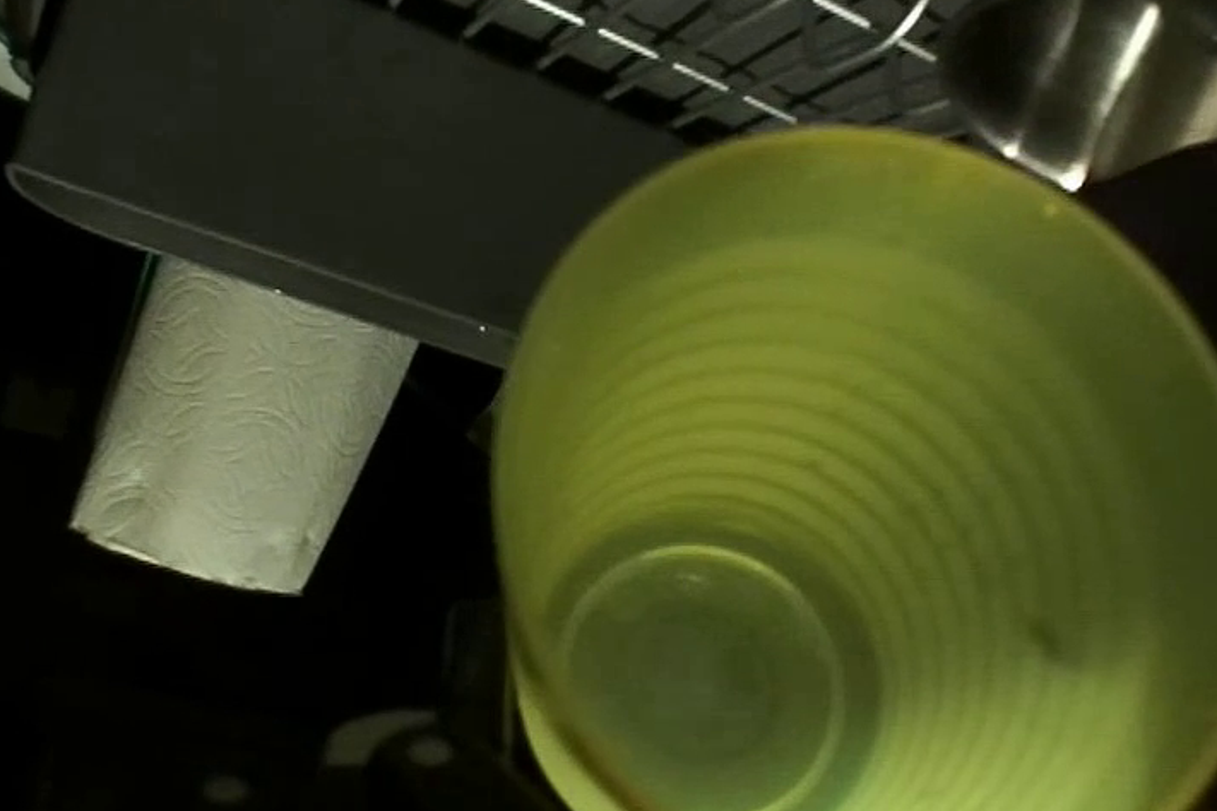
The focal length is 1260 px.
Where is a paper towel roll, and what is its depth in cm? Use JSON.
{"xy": [255, 380], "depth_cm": 61.6}
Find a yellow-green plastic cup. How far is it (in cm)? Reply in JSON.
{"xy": [887, 526], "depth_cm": 18.8}
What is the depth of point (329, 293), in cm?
47.8
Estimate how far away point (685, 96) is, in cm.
49.1
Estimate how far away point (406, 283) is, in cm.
46.6
